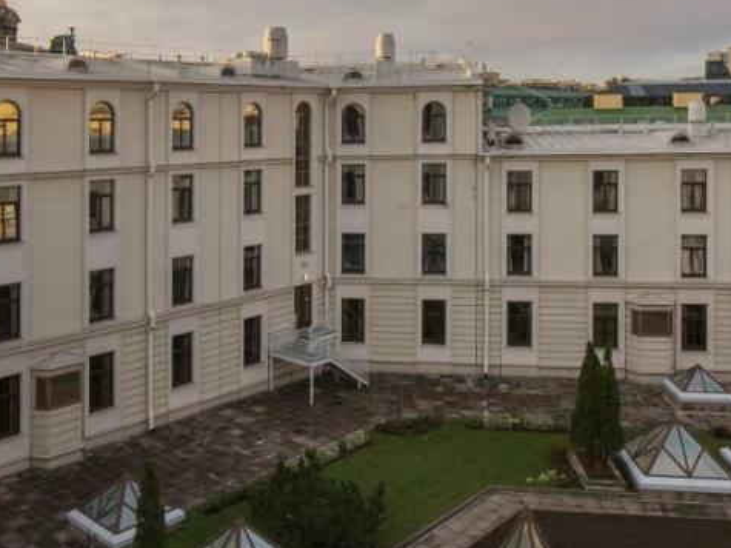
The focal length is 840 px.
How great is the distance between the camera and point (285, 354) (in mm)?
34079

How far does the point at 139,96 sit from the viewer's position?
27.7m

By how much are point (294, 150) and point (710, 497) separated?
19104 mm

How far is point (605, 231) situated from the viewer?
1405 inches

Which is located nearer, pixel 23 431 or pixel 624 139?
pixel 23 431

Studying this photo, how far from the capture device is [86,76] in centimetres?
2565

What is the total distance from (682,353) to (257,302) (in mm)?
17586

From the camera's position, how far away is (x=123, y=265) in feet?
92.5

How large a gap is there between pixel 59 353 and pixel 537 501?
49.3 ft

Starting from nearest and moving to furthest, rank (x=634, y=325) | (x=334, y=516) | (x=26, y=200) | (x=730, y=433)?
1. (x=334, y=516)
2. (x=26, y=200)
3. (x=730, y=433)
4. (x=634, y=325)

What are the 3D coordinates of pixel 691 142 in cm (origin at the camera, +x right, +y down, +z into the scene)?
(1362, -577, 3588)

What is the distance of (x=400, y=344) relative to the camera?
37064 millimetres

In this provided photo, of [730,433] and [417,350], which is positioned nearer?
[730,433]

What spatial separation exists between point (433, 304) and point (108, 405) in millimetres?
14587

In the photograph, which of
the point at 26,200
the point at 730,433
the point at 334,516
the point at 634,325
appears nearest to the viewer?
the point at 334,516

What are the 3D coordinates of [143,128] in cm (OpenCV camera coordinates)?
(-774, -511, 2804)

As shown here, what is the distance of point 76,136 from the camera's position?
25954mm

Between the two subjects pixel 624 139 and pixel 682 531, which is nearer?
pixel 682 531

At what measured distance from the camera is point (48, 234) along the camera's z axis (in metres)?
25.8

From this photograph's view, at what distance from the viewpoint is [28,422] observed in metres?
26.3

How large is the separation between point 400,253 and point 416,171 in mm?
3575

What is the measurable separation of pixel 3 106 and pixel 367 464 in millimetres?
15813

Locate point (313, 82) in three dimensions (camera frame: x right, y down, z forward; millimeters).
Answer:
(-2311, -8296, 34819)
